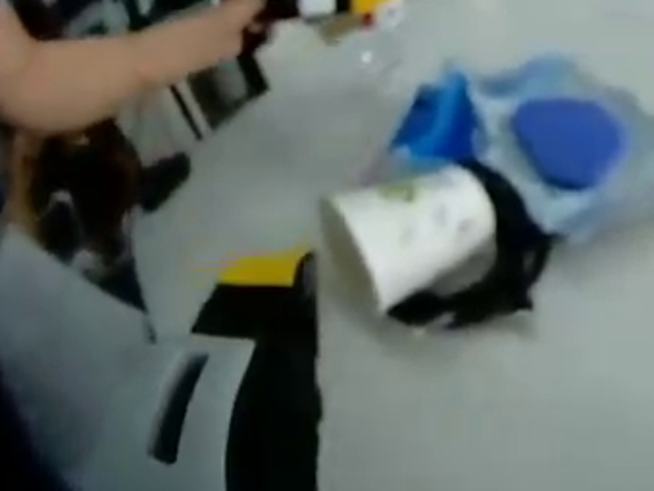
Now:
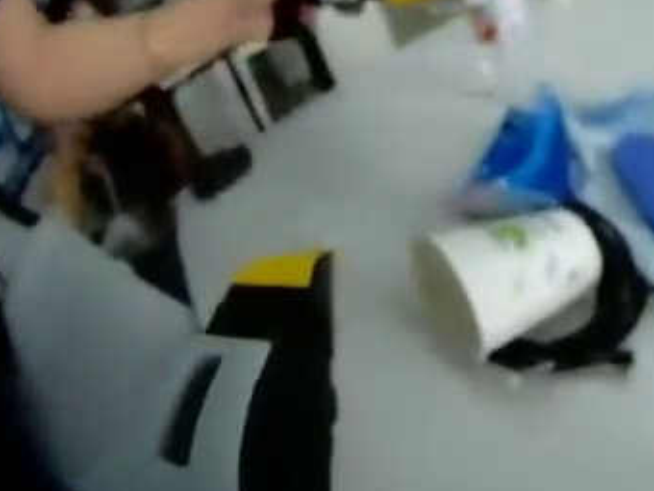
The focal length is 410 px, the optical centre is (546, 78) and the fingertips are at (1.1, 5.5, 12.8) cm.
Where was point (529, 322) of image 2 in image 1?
[427, 275]
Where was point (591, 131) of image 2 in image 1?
[494, 101]
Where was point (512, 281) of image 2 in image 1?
[400, 233]
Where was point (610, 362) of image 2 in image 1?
[513, 313]
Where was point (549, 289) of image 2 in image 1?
[441, 241]
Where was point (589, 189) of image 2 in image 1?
[490, 152]
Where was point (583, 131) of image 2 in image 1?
[487, 101]
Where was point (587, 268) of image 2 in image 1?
[481, 221]
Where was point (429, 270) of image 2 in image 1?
[330, 230]
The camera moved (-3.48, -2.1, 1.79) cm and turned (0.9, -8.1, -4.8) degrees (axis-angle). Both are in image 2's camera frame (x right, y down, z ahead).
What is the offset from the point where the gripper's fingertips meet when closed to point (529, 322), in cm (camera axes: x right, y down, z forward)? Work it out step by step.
In image 1: (427, 275)
Lens distortion: too large to triangulate
Depth ≈ 17.3 cm
Right of the camera ≈ -0.8 cm
Down from the camera ≈ 11.8 cm
From the fingertips = (right, down, depth) - fingertips = (-0.8, 11.8, 17.3) - (1.1, 5.5, 12.8) = (-1.9, 6.3, 4.5) cm
If I closed now, would that point be between the fingertips? no
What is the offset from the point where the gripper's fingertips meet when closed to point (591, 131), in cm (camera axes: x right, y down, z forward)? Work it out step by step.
In image 1: (494, 101)
Lens distortion: small
Corrected for the turn = (494, 101) rotated by (-0.9, 8.1, 4.8) degrees = (550, 105)
Parallax in x = 550 - 591 = -41 px
Pixels from centre = 550 - 546 = 4 px
Depth = (focal length × move right - pixels from centre × move ahead) / parallax = (410 × (-3.48) - 4 × 1.79) / (-41) = (-1426.8 - 7.16) / (-41) = -1433.96 / (-41) = 35.0 cm
Right of the camera = (x - centre x) × depth / focal length = (591 - 546) × 35.0 / 410 = 3.8 cm
Down from the camera = (y - centre y) × depth / focal length = (131 - 78) × 35.0 / 410 = 4.5 cm
From the fingertips = (right, down, depth) - fingertips = (3.8, 4.5, 35.0) - (1.1, 5.5, 12.8) = (2.7, -1.0, 22.2) cm
If I closed now, would that point be between the fingertips? no
